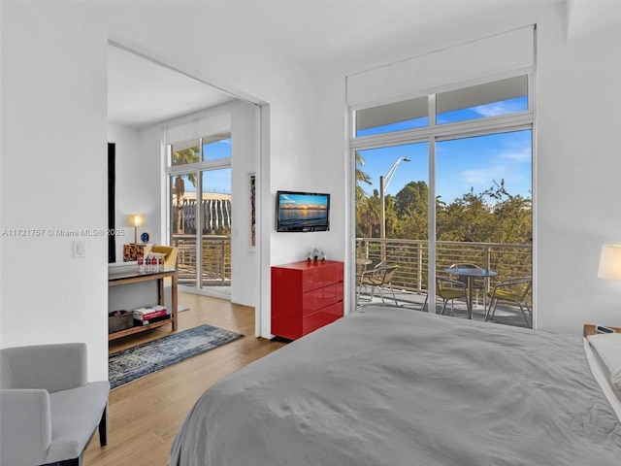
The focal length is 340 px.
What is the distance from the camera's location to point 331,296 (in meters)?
3.96

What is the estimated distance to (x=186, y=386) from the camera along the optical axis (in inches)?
103

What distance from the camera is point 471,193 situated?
11.5 feet

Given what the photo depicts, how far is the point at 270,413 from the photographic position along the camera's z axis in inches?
43.4

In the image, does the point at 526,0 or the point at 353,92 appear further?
the point at 353,92

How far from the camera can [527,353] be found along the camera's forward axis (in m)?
1.58

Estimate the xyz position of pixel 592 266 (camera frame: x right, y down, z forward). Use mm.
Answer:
(2353, 279, 2854)

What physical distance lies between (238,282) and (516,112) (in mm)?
4155

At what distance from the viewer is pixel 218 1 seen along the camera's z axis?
2898mm

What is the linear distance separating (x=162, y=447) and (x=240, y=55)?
10.6ft

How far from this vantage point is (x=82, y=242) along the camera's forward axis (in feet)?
7.16

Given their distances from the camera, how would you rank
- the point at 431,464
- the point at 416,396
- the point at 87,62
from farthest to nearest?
1. the point at 87,62
2. the point at 416,396
3. the point at 431,464

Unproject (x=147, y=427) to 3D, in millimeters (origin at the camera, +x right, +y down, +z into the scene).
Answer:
(-993, 1188, 2088)

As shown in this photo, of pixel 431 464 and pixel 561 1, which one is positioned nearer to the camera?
pixel 431 464

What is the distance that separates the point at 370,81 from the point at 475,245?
2.19 m

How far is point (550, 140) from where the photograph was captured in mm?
3012

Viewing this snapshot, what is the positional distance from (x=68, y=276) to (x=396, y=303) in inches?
128

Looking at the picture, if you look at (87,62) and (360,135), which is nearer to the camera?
(87,62)

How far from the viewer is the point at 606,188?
2795 mm

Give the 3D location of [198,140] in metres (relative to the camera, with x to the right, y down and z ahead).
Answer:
(-1.97, -1.63, 6.01)

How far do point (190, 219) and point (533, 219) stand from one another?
5.23m

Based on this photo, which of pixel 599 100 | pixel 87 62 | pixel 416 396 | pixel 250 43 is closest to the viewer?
pixel 416 396

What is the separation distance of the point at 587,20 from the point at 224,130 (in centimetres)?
451
